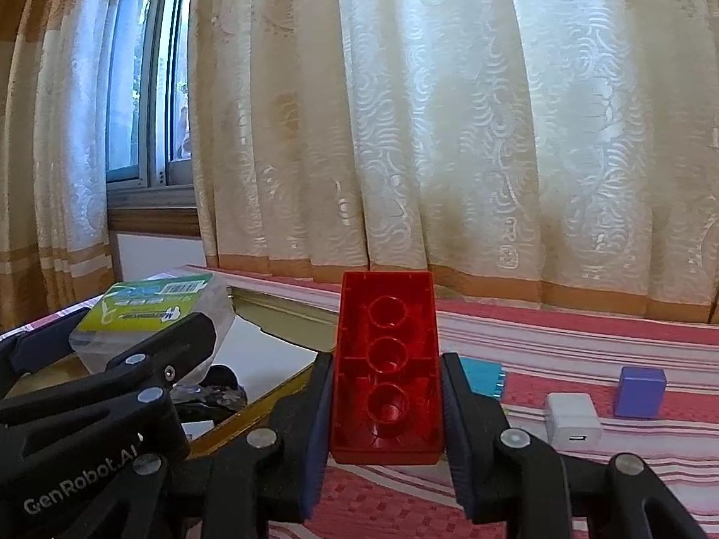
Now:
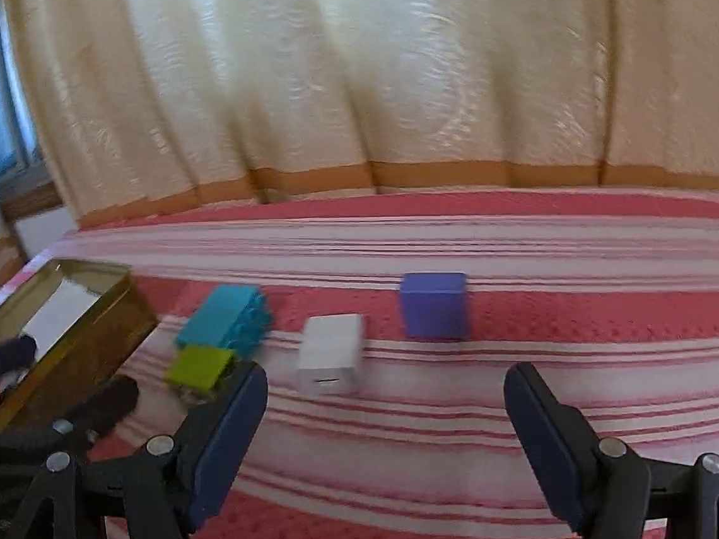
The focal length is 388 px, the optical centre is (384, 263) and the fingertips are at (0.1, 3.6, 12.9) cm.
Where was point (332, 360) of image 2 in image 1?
[582, 422]
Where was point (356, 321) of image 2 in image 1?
[588, 398]
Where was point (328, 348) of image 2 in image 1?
[575, 414]
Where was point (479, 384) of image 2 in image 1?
[673, 446]
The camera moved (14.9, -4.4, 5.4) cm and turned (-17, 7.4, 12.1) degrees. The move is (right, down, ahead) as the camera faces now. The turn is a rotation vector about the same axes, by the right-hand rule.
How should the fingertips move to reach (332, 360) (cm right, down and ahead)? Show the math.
Same point in image 1: (582, 422)
Lens distortion: too large to triangulate
Estimated depth ~ 21.0 cm
Right of the camera ~ -2.9 cm
Down from the camera ~ 5.4 cm
From the fingertips = (right, down, depth) - fingertips = (-2.9, 5.4, 21.0) - (0.1, 3.6, 12.9) = (-3.0, 1.8, 8.1) cm
Would closing now pinch that exact spot? no
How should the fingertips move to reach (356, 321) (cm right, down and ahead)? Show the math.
Same point in image 1: (588, 398)
Lens distortion: too large to triangulate
Estimated depth ~ 23.4 cm
Right of the camera = (x - centre x) * depth / focal length = (356 - 384) * 23.4 / 388 = -1.7 cm
Down from the camera = (y - centre y) * depth / focal length = (321 - 263) * 23.4 / 388 = 3.5 cm
From the fingertips = (right, down, depth) - fingertips = (-1.7, 3.5, 23.4) - (0.1, 3.6, 12.9) = (-1.8, -0.1, 10.5) cm
Would closing now pinch that exact spot? no
